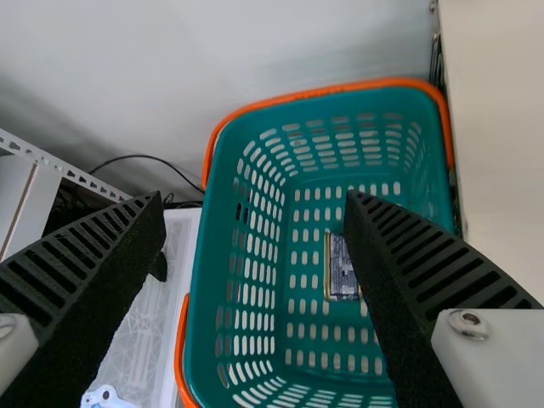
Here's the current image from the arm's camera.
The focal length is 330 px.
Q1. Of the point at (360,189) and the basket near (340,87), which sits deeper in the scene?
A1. The point at (360,189)

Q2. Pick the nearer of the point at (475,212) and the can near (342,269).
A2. The point at (475,212)

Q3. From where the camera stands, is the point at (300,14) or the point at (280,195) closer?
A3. The point at (300,14)

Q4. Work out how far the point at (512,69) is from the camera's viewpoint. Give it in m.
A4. 0.295 metres

